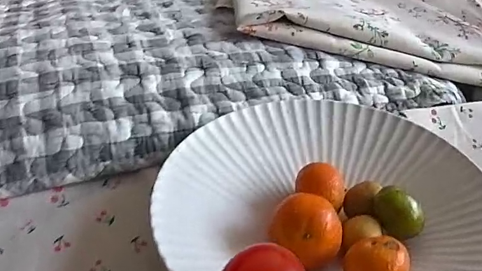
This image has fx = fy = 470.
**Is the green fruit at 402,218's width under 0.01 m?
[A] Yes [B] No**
[B]

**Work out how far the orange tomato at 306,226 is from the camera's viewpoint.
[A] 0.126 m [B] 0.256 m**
[B]

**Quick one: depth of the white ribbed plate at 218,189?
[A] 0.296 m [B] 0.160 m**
[A]

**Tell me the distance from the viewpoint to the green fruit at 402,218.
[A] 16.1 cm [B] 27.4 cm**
[B]

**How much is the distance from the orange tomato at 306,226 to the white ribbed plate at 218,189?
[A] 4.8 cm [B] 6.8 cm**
[B]

